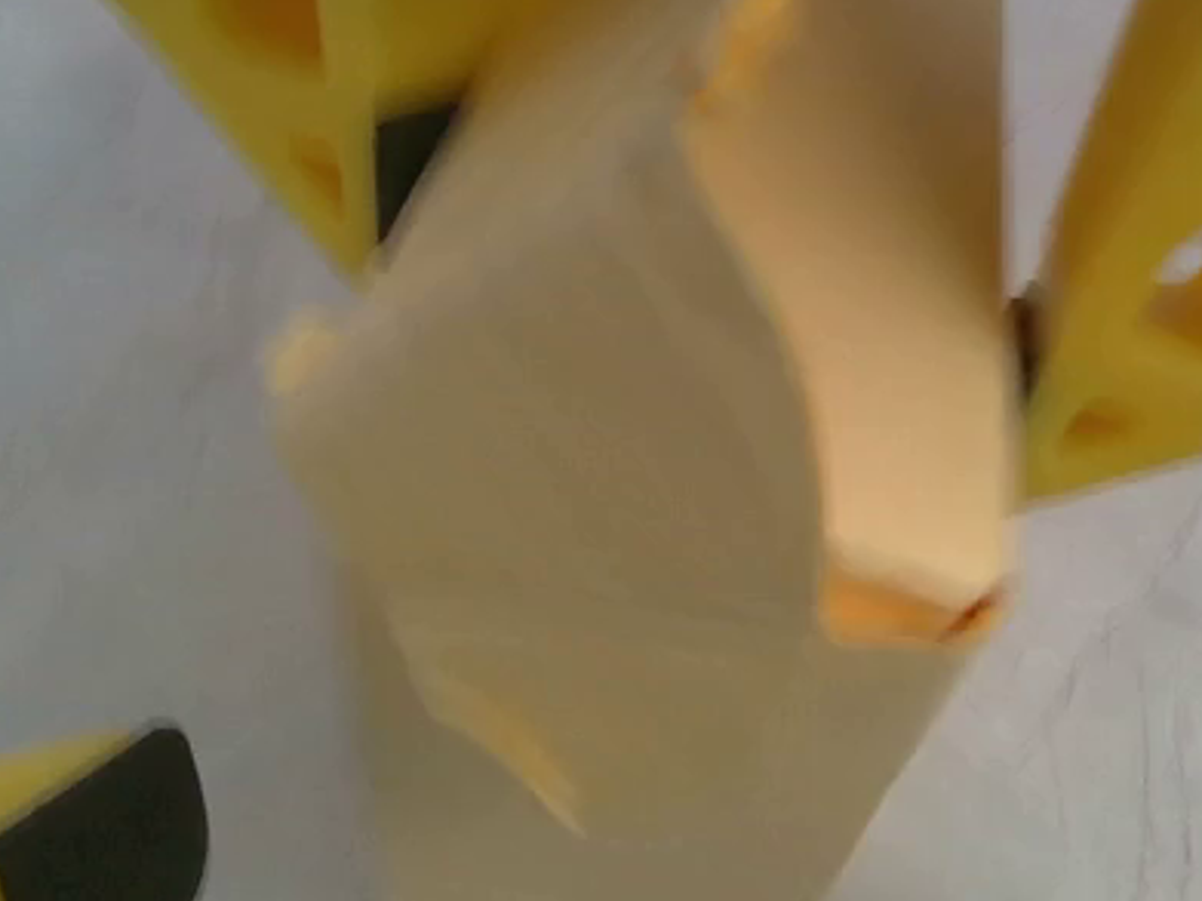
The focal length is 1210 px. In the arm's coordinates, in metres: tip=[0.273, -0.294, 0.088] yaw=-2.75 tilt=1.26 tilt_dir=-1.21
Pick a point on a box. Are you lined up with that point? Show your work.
Box: at (680, 524)
Going straight down, the gripper lands at: (761, 796)
Offset right in the picture ≈ -0.007 m
Offset up in the picture ≈ -0.005 m, ignoring height (the point only appears above the landing spot because of the viewpoint)
Picture right, in the arm's axes = (cos(yaw), sin(yaw)) = (cos(-2.75), sin(-2.75)) = (-0.924, -0.382)
Picture up, in the arm's axes = (-sin(yaw), cos(yaw)) = (0.382, -0.924)
Move = offset right * picture right + offset up * picture up = -0.007 * (-0.924, -0.382) + (-0.005) * (0.382, -0.924) = (0.005, 0.007) m
New position = tip + move = (0.273, -0.294) + (0.005, 0.007) = (0.278, -0.287) m
Distance to move = sqrt(0.005^2 + 0.007^2) = 0.009 m
Lined up (within 0.02 m)? 0.009 < 0.02, so yes
